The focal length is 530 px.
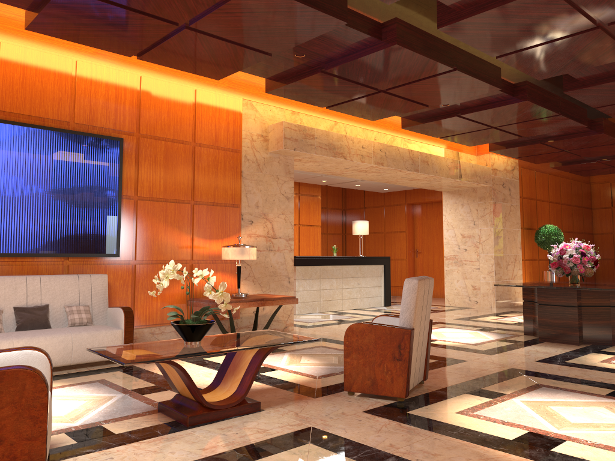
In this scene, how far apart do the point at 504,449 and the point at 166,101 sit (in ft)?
18.6

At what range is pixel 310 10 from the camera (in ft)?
15.3

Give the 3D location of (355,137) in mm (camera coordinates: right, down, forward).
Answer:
(810, -1222, 9023)

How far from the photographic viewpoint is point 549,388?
4583 mm

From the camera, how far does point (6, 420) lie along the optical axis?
2.49 metres

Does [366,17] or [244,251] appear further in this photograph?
[244,251]

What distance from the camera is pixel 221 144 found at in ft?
24.8

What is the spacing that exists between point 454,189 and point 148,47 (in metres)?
8.82

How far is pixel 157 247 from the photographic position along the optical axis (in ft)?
22.3

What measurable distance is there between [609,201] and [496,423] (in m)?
15.4

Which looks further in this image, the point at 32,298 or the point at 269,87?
the point at 269,87

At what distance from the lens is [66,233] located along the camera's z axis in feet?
19.7

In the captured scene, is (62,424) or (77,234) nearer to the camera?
(62,424)

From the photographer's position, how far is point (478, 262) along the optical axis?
12.2 metres

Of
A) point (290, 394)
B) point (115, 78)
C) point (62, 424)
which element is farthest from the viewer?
point (115, 78)

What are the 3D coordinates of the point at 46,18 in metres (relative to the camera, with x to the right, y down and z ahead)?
(-2.36, -1.73, 4.81)

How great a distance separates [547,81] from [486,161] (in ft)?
10.4

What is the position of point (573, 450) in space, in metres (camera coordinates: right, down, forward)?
(1.56, 1.41, 3.12)

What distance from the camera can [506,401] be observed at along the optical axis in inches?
164

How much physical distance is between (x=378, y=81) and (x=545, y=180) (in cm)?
999

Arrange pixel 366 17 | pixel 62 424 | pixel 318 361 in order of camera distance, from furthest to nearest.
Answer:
pixel 318 361, pixel 366 17, pixel 62 424

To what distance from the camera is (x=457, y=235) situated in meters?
12.6

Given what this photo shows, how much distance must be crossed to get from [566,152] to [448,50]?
6.15 m
